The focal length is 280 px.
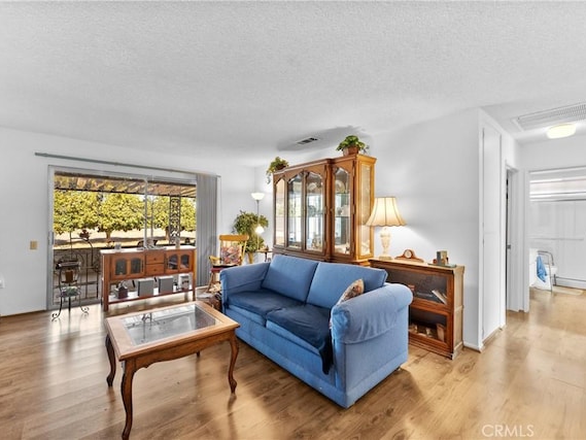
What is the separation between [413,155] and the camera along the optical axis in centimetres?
335

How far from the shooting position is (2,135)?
3.70 metres

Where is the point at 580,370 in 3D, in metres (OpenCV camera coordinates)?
(2.49, 1.30, 2.43)

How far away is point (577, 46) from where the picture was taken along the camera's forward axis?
1823mm

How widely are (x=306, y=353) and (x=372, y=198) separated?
212 centimetres

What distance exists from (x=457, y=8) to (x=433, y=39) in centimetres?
27

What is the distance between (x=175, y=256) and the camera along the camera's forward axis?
469cm

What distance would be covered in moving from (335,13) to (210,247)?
4.58 m

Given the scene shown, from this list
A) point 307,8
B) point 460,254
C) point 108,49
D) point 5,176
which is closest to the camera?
point 307,8

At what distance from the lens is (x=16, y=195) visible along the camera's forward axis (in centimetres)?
382

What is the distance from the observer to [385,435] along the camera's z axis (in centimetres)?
171

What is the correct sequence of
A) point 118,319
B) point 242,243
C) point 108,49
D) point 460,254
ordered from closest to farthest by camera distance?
point 108,49 < point 118,319 < point 460,254 < point 242,243

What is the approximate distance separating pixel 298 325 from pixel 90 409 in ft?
4.99

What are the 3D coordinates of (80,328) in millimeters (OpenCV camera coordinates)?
(-2493, 1273, 3364)

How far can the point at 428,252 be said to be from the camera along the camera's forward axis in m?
3.21

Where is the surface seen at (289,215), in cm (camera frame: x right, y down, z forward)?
(-4, -6, 420)

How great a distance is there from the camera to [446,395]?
210 cm

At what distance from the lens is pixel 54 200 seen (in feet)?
13.5

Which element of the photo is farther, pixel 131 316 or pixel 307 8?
pixel 131 316

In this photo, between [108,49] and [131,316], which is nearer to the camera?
[108,49]

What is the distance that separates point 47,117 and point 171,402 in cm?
340

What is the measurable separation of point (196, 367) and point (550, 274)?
624 cm
